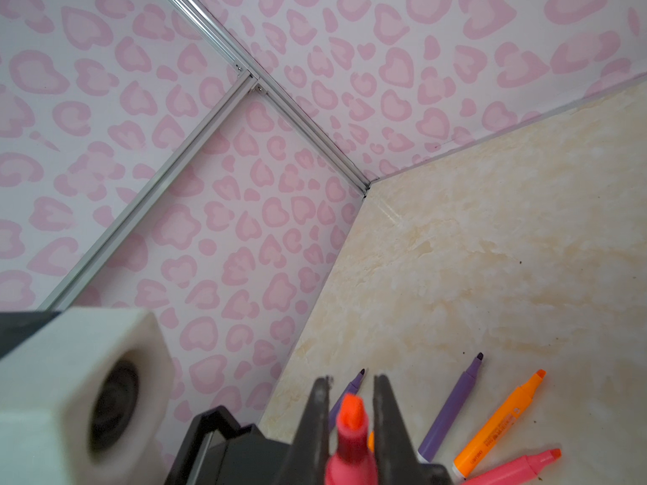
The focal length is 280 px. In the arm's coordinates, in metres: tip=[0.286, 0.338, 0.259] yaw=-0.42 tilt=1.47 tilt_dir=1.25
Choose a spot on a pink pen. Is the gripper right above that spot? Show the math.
Pink pen: pixel (350, 459)
Going straight down, the gripper lands: below the image
Gap right in the image ≈ 0.006 m
Gap up in the image ≈ -0.019 m (as if seen from straight overhead; perspective puts the point's pixel above the landing spot)
Image right, in the arm's axes = (cos(yaw), sin(yaw)) = (cos(-0.42), sin(-0.42)) = (0.913, -0.408)
Image up, in the arm's axes = (-sin(yaw), cos(yaw)) = (0.408, 0.913)
Move = gap right × image right + gap up × image up = 0.006 × (0.913, -0.408) + (-0.019) × (0.408, 0.913) = (-0.002, -0.020) m
New position = tip + move = (0.286, 0.338) + (-0.002, -0.020) = (0.284, 0.318) m
Length of the move = √((-0.002)² + (-0.020)²) = 0.02010 m
Lined up (within 0.02 m)? 0.02010 ≥ 0.02, so no
